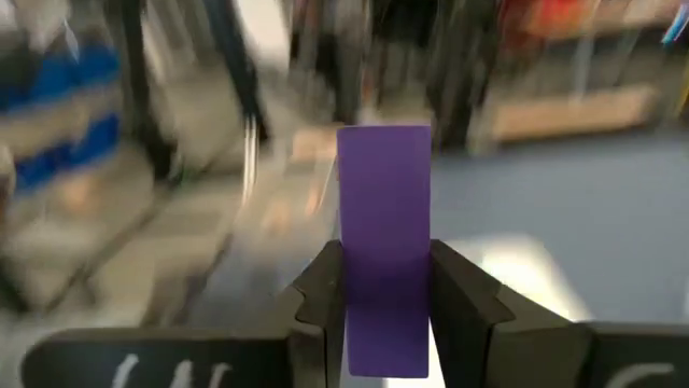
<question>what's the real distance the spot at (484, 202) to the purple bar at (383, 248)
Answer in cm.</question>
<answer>Roughly 43.6 centimeters</answer>
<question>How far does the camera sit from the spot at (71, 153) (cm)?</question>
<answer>Roughly 280.9 centimeters</answer>
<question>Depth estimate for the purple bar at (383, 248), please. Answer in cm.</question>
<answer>Roughly 9.9 centimeters</answer>
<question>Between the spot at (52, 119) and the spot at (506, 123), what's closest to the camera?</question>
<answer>The spot at (506, 123)</answer>
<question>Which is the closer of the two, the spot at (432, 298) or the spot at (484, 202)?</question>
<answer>The spot at (432, 298)</answer>
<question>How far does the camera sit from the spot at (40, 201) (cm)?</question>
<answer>Roughly 262.9 centimeters</answer>
